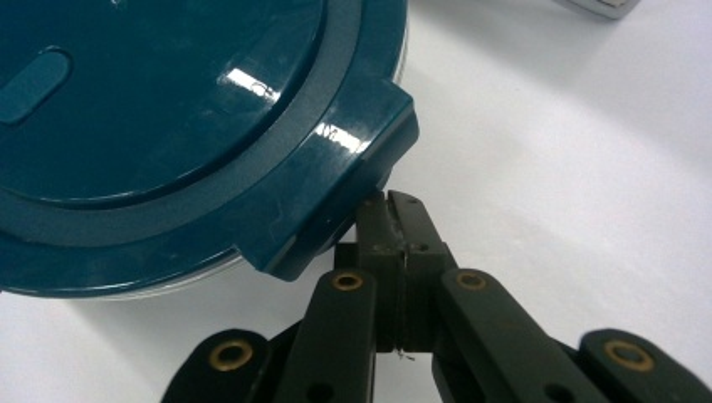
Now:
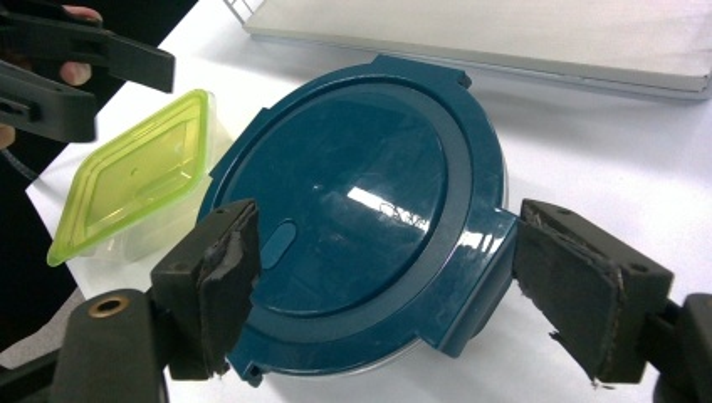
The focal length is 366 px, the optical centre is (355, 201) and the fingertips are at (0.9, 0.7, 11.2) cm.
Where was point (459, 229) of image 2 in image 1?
[326, 103]
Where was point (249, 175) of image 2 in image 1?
out of view
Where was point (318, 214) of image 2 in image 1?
[110, 46]
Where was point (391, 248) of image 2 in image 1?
[220, 117]
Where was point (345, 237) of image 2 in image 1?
[149, 90]
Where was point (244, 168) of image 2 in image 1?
out of view
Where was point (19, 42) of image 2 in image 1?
out of view
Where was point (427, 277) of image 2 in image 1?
[267, 167]
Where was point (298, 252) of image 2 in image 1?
[66, 103]
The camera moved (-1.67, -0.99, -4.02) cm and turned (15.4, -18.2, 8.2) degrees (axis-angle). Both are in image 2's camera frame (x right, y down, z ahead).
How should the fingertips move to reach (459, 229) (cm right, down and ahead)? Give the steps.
In image 1: (326, 103)
Lens distortion: small
Corrected for the turn = (326, 103) rotated by (-15.4, 18.2, -8.2) degrees = (437, 200)
Disparity in y = 200 − 229 = -29 px
Pixels from centre = 200 − 201 = -1 px
Depth = (focal length × move down − pixels from centre × move ahead) / disparity = (366 × (-0.99) − (-1) × (-4.02)) / (-29) = (-362.34 − 4.02) / (-29) = -366.36 / (-29) = 12.6 cm
Right of the camera = (x − centre x) × depth / focal length = (459 − 355) × 12.6 / 366 = 3.6 cm
Down from the camera = (y − centre y) × depth / focal length = (229 − 201) × 12.6 / 366 = 1.0 cm
From the fingertips = (right, down, depth) − fingertips = (3.6, 1.0, 12.6) − (0.9, 0.7, 11.2) = (2.7, 0.3, 1.4) cm
If I closed now, would that point be between the fingertips? maybe
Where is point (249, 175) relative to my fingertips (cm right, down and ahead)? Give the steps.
In image 1: out of view, so can't triangulate
Estimated depth ≈ 18.4 cm
Right of the camera = (x − centre x) × depth / focal length = (249 − 355) × 18.4 / 366 = -5.3 cm
Down from the camera = (y − centre y) × depth / focal length = (175 − 201) × 18.4 / 366 = -1.3 cm
From the fingertips = (right, down, depth) − fingertips = (-5.3, -1.3, 18.4) − (0.9, 0.7, 11.2) = (-6.2, -2.0, 7.2) cm
If I closed now, would that point be between the fingertips? no
